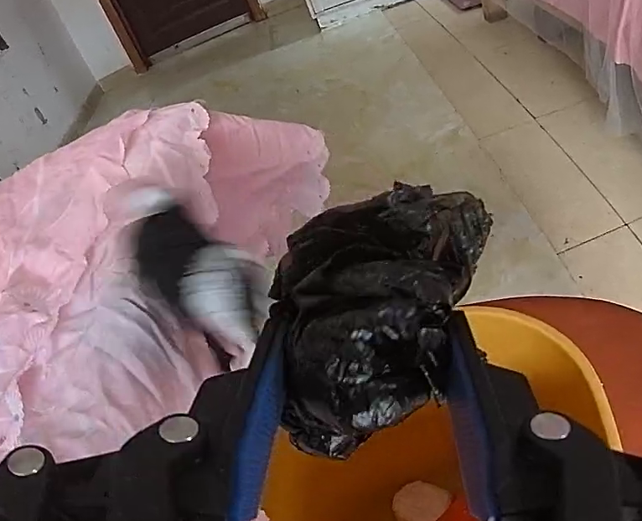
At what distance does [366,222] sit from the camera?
0.125m

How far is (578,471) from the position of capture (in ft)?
0.213

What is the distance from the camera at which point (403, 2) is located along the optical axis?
232.3 centimetres

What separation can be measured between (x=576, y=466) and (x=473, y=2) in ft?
7.912

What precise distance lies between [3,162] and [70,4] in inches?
52.41

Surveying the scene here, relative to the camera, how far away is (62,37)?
103.31 inches

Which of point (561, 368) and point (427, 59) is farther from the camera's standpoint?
point (427, 59)

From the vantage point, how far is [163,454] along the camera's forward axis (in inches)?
2.93

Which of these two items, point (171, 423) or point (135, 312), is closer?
point (171, 423)

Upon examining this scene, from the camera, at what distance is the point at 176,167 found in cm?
30.5

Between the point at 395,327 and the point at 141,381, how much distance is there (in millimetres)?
135

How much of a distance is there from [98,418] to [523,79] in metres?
1.684

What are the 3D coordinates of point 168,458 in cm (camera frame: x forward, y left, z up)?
(7.4, 2.4, -3.1)

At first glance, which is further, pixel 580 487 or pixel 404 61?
pixel 404 61

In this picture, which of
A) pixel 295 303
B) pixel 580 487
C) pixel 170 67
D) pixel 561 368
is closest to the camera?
pixel 580 487

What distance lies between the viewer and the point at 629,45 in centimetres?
96.7

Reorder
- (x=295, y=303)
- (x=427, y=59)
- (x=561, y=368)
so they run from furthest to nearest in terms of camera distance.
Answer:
1. (x=427, y=59)
2. (x=561, y=368)
3. (x=295, y=303)

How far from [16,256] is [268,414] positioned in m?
0.258

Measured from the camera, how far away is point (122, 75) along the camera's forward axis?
300.0 cm

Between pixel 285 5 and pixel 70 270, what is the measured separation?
3009 mm

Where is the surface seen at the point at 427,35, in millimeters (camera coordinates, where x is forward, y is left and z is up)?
(1976, -440, 941)

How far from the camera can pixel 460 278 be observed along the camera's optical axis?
11.8 cm

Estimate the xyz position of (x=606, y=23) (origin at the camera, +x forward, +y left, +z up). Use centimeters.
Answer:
(105.1, -72.0, 58.7)
